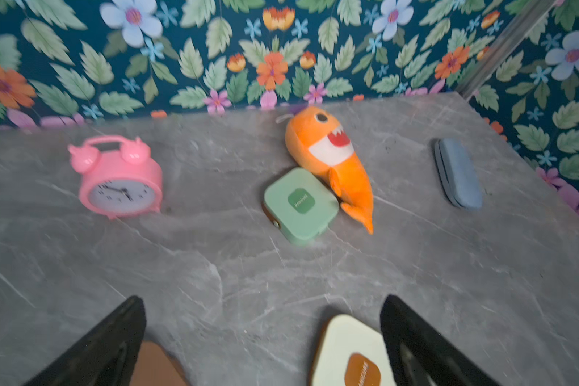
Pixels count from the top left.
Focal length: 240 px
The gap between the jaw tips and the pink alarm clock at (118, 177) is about 29.7 cm.
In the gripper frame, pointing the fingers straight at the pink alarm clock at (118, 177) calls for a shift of 19.4 cm to the left and 6.4 cm down.
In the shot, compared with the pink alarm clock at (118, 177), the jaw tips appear lower.
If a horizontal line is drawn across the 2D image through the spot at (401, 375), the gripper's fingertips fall above it.
